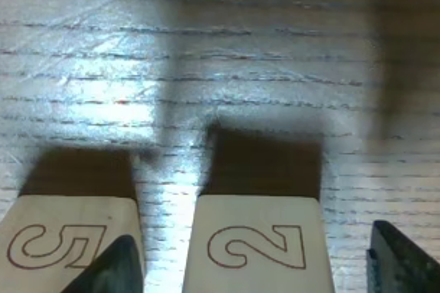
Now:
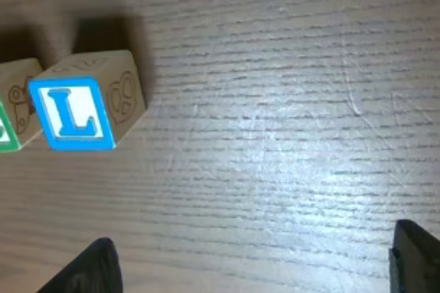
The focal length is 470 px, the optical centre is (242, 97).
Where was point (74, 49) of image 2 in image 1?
[207, 186]
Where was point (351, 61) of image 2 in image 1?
out of view
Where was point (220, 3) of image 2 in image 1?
out of view
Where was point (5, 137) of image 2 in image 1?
out of view
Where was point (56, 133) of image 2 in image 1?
out of view
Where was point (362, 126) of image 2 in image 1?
out of view
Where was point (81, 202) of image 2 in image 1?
out of view
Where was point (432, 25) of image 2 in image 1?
out of view
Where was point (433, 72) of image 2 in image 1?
out of view
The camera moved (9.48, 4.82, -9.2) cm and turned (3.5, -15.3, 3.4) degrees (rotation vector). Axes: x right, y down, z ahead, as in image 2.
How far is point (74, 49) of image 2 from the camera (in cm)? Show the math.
In image 1: (207, 186)
Lens distortion: small
Corrected for the turn = (207, 186) rotated by (-3.5, 15.3, -3.4) degrees = (341, 216)
Parallax in x = 341 - 74 = 267 px
Pixels from centre = 341 - 242 = 99 px
Depth = (focal length * move right - pixels from centre * move ahead) / parallax = (470 * 9.48 - 99 * (-9.2)) / 267 = (4455.6 - (-910.8)) / 267 = 5366.4 / 267 = 20.1 cm
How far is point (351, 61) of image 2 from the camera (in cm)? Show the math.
In image 1: out of view, so can't triangulate
Depth by eye ~ 17.5 cm
